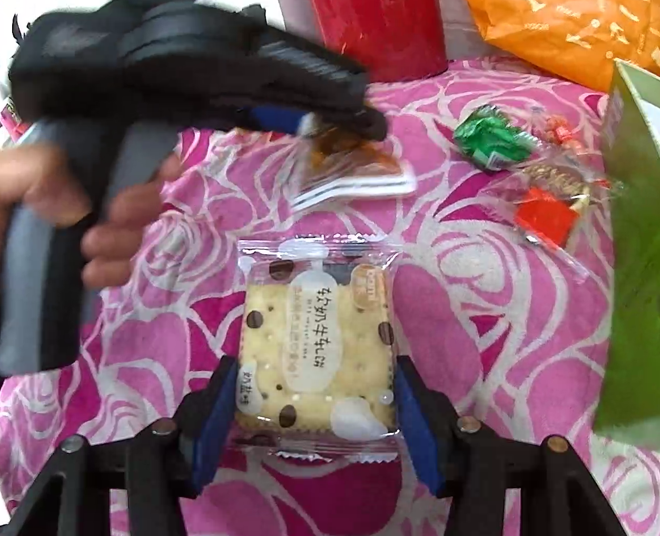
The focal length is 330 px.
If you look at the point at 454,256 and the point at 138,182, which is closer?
the point at 138,182

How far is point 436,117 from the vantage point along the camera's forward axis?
211 millimetres

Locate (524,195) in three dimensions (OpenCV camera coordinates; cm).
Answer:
(9.2, -3.5, 13.0)

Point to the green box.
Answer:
(654, 287)

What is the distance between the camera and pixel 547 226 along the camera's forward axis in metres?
0.12

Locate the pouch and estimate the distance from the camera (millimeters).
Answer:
(354,166), 171 millimeters

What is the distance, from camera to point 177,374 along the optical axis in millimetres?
140

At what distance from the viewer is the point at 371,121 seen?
6.11 inches

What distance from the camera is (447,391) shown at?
0.367 ft

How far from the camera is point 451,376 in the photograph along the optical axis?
0.12 m

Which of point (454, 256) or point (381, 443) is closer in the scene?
point (381, 443)

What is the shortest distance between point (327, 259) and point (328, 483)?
8.7cm

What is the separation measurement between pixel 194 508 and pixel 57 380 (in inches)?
5.42

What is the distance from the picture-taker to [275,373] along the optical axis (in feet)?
0.35

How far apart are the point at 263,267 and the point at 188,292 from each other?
6.7 cm

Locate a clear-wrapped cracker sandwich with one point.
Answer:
(315, 339)

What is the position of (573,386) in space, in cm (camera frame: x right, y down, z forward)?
(10.1, 4.6, 9.8)

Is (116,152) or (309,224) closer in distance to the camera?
(116,152)

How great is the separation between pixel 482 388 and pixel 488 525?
0.07 meters

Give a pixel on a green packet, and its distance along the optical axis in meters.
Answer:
(491, 139), 0.156 meters

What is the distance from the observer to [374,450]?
101mm
